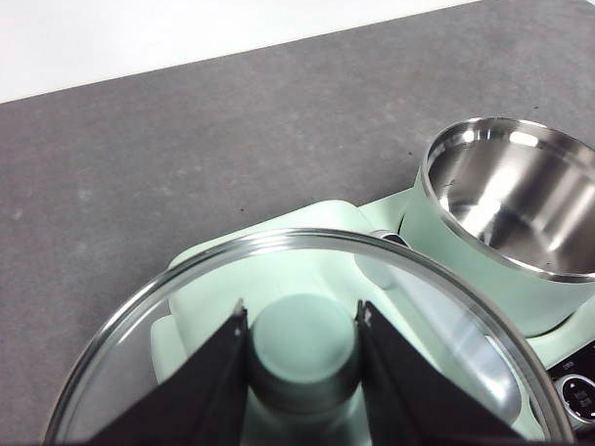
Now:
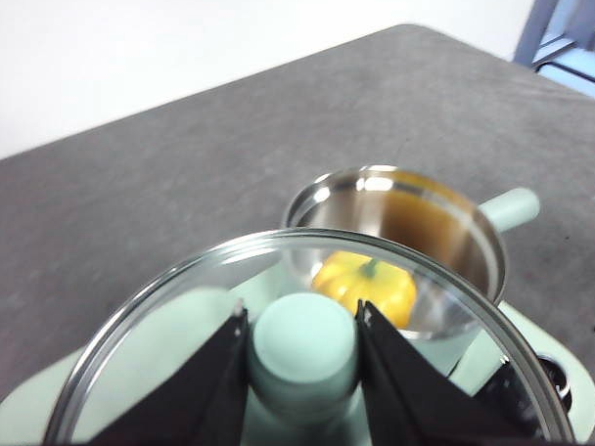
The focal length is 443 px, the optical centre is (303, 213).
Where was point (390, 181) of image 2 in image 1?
[535, 133]
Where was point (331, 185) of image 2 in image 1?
[476, 130]
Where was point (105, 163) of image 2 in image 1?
[240, 88]
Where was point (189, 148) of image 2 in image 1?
[316, 85]
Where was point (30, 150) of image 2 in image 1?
[177, 67]
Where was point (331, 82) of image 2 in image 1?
[462, 38]
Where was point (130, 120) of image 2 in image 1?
[264, 52]
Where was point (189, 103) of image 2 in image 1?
[319, 42]
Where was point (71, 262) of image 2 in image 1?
[210, 169]
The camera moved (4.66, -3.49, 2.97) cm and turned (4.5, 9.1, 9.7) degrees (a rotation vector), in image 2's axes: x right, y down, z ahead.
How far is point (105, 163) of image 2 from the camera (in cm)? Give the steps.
In image 1: (240, 88)
Lens distortion: small
Corrected for the turn = (240, 88) rotated by (-4.5, -9.1, -9.7) degrees = (150, 139)
Parallax in x = 150 - 105 = 45 px
Pixels from centre = 150 - 303 = -153 px
Depth = (focal length * move right - pixels from centre * move ahead) / parallax = (443 * 4.66 - (-153) * 2.97) / 45 = (2064.38 - (-454.41)) / 45 = 2518.79 / 45 = 56.0 cm
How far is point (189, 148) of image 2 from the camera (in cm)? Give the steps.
In image 1: (316, 85)
Lens distortion: small
Corrected for the turn = (316, 85) rotated by (-4.5, -9.1, -9.7) degrees = (227, 126)
Parallax in x = 227 - 189 = 38 px
Pixels from centre = 227 - 303 = -76 px
Depth = (focal length * move right - pixels from centre * move ahead) / parallax = (443 * 4.66 - (-76) * 2.97) / 38 = (2064.38 - (-225.72)) / 38 = 2290.1 / 38 = 60.3 cm
